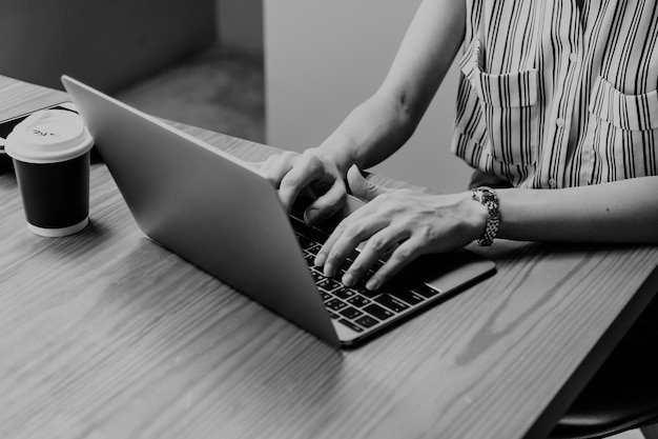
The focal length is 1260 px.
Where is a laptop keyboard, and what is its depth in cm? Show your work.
Position in the image: (358, 296)
Edge pixels: (295, 234), (406, 313)
Apparent size = sqrt((406 - 295)^2 + (313 - 234)^2) = 136 px
Actual size: about 10.2 cm
Distance = focal length * actual size / apparent size = 1260 * 10.2 / 136 = 94.5 cm
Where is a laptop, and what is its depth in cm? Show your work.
Position in the image: (251, 227)
Edge pixels: (62, 82), (415, 313)
Apparent size = sqrt((415 - 62)^2 + (313 - 82)^2) = 422 px
Actual size: about 31.3 cm
Distance = focal length * actual size / apparent size = 1260 * 31.3 / 422 = 93.5 cm
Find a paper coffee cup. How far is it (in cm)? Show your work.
Position in the image: (53, 171)
Edge pixels: (46, 110), (59, 236)
Apparent size = sqrt((59 - 46)^2 + (236 - 110)^2) = 127 px
Actual size: about 10.3 cm
Distance = focal length * actual size / apparent size = 1260 * 10.3 / 127 = 102.2 cm
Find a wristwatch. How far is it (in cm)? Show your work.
Position in the image: (491, 213)
Edge pixels: (486, 186), (491, 243)
Apparent size = sqrt((491 - 486)^2 + (243 - 186)^2) = 57 px
Actual size: about 4.7 cm
Distance = focal length * actual size / apparent size = 1260 * 4.7 / 57 = 103.9 cm
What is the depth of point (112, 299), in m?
0.964
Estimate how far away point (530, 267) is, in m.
1.008
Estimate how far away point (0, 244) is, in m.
1.034
